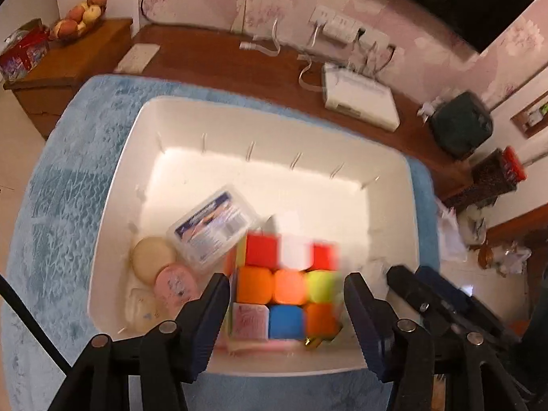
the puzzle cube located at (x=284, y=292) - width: 1.1 in.
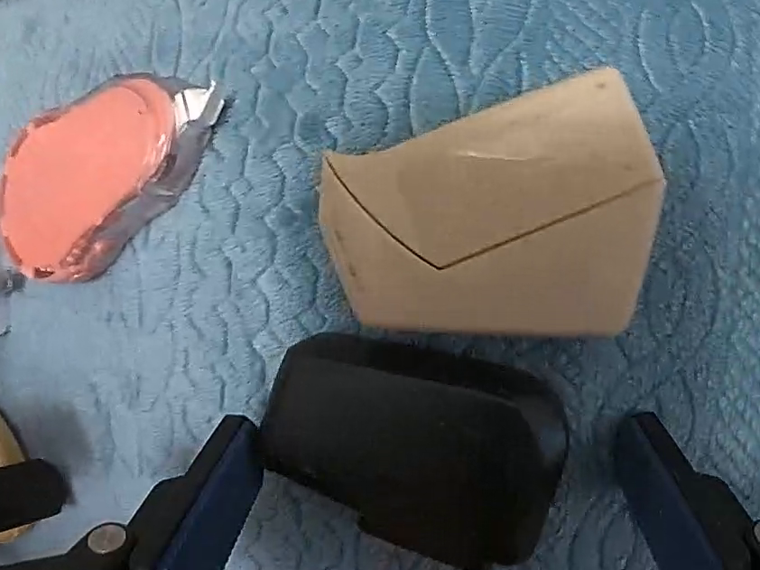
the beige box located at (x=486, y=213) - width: 1.6 in.
